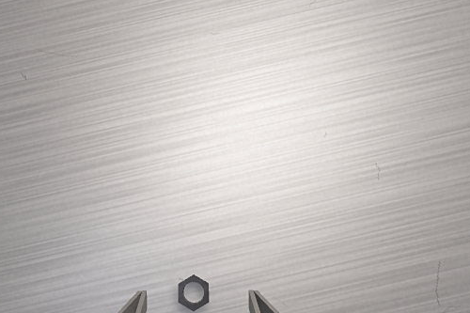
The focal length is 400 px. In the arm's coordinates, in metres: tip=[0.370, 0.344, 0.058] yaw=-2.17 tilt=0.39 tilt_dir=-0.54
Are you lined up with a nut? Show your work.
Nut: pixel (189, 304)
Where the gripper would land: (199, 291)
Offset right in the image ≈ -0.004 m
Offset up in the image ≈ -0.004 m
Image right, in the arm's axes = (cos(yaw), sin(yaw)) = (cos(-2.17), sin(-2.17)) = (-0.564, -0.826)
Image up, in the arm's axes = (-sin(yaw), cos(yaw)) = (0.826, -0.564)
Move = offset right × image right + offset up × image up = -0.004 × (-0.564, -0.826) + (-0.004) × (0.826, -0.564) = (-0.001, 0.006) m
Target = tip + move = (0.370, 0.344) + (-0.001, 0.006) = (0.369, 0.350) m
Distance to move = √((-0.001)² + 0.006²) = 0.006 m
Lined up (within 0.02 m)? 0.006 < 0.02, so yes
